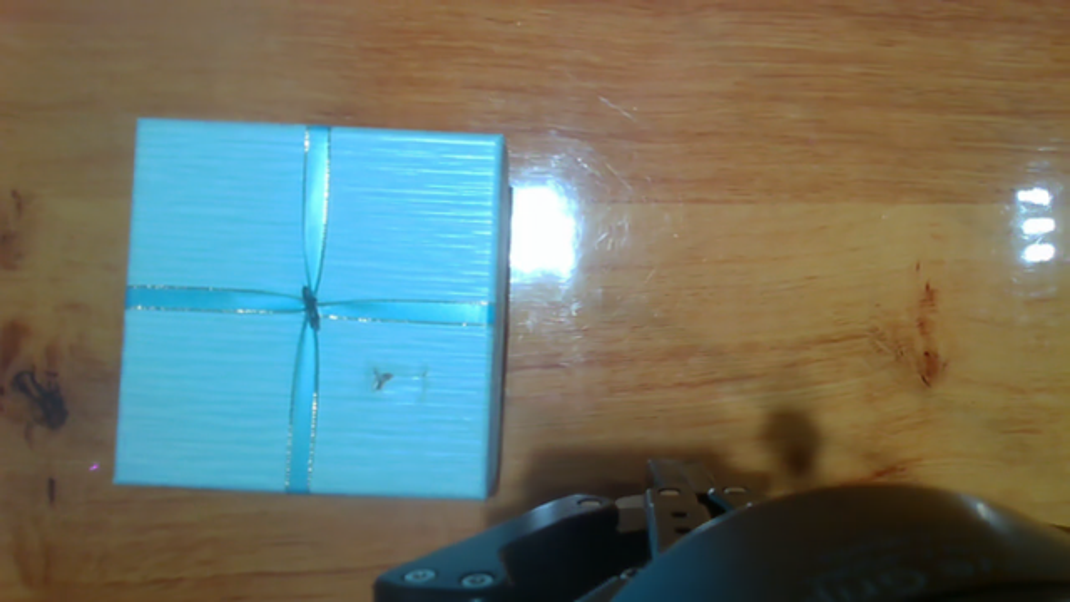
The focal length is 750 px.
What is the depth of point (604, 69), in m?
0.389
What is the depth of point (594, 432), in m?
0.382
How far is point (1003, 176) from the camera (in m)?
0.387
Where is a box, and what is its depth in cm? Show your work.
Pixel: (318, 278)
Opposite edges: (305, 493), (324, 127)
Size in pixels = sqrt((324 - 305)**2 + (493 - 127)**2) = 366 px
True size ~ 14.8 cm
Distance from the camera = focal length * true size / size in pixels = 750 * 14.8 / 366 = 30.3 cm
